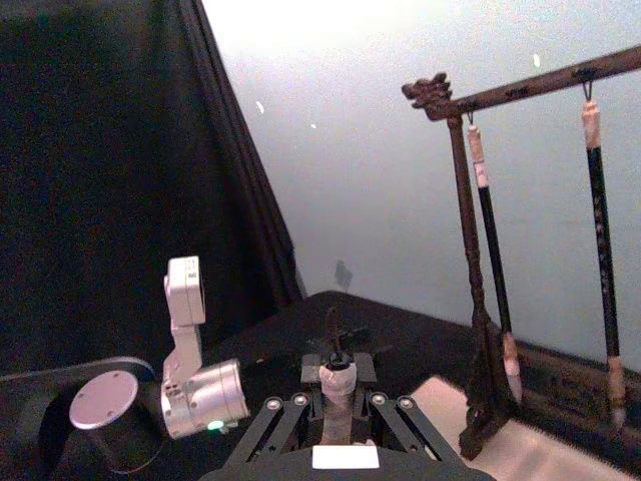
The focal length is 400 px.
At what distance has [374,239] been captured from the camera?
74.8 centimetres

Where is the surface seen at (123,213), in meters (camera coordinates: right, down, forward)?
(-0.416, -0.058, 0.839)

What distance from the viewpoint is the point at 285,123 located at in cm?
83.2

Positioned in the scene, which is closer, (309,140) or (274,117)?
(309,140)

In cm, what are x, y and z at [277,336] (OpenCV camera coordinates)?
(-8.0, 18.7, 77.5)

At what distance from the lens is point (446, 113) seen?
33.4 cm

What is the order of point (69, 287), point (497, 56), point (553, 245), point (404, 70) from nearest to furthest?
1. point (497, 56)
2. point (553, 245)
3. point (404, 70)
4. point (69, 287)

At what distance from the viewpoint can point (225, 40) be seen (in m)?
0.900

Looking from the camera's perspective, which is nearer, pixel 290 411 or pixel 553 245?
pixel 290 411

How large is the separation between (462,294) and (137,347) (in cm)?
69.0

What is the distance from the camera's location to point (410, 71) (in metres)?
0.541

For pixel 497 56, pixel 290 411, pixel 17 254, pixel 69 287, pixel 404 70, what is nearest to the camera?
pixel 290 411

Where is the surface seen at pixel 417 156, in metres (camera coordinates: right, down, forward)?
(0.147, -0.126, 0.588)

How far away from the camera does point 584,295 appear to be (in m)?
0.463

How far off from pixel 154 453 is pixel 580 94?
0.539m

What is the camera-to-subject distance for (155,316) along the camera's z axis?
34.88 inches

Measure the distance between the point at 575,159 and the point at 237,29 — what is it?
718 mm

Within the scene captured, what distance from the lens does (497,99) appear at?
0.293 metres

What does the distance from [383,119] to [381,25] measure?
131mm

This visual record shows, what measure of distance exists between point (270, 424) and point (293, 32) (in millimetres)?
726

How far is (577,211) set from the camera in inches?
17.17

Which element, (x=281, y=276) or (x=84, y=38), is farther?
(x=281, y=276)

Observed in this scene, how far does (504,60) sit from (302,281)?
73.3cm
